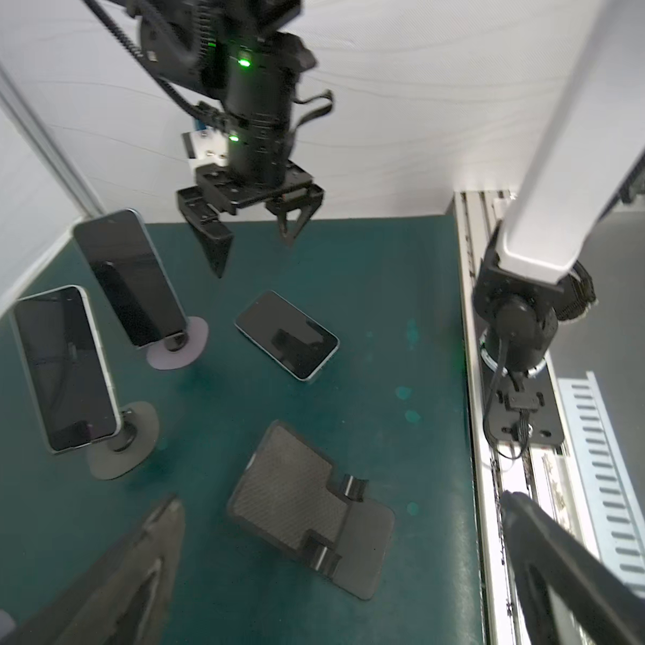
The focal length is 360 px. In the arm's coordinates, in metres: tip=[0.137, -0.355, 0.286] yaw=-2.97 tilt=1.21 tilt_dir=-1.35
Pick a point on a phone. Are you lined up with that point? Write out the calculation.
Phone: pixel (299, 343)
Going straight down, the gripper lands at: (387, 614)
Error right in the image ≈ -0.090 m
Error up in the image ≈ 0.258 m
Image right, in the arm's axes = (cos(yaw), sin(yaw)) = (cos(-2.97), sin(-2.97)) = (-0.985, -0.171)
Image up, in the arm's axes = (-sin(yaw), cos(yaw)) = (0.171, -0.985)
Move = error right × image right + error up × image up = -0.090 × (-0.985, -0.171) + 0.258 × (0.171, -0.985) = (0.133, -0.239) m
Goal = tip + move = (0.137, -0.355) + (0.133, -0.239) = (0.270, -0.594) m
Length of the move = √(0.133² + (-0.239)²) = 0.274 m
Lined up (within 0.02 m)? 0.274 ≥ 0.02, so no
